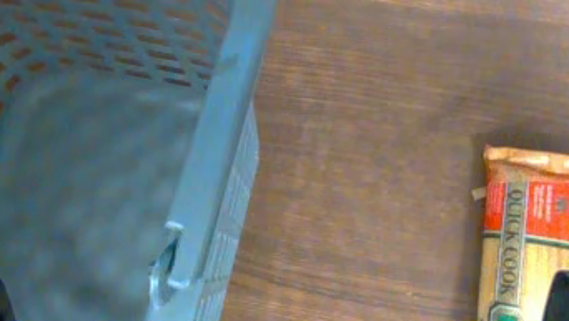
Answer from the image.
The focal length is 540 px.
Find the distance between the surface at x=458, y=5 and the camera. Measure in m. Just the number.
0.494
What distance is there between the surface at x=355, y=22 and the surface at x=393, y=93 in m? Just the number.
0.079
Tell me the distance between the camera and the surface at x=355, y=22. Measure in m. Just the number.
0.501
